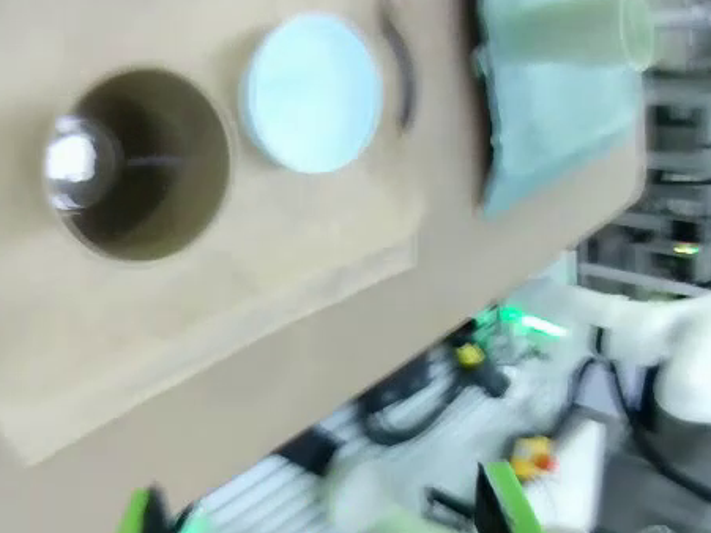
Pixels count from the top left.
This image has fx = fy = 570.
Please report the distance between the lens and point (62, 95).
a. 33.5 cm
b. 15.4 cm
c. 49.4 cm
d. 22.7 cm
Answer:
a. 33.5 cm
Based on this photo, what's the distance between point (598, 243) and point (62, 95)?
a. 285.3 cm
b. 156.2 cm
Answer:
a. 285.3 cm
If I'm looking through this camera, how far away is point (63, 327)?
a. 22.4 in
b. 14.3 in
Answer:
b. 14.3 in
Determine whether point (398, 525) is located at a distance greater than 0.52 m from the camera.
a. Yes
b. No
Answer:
a. Yes
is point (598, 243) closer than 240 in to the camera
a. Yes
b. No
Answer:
a. Yes
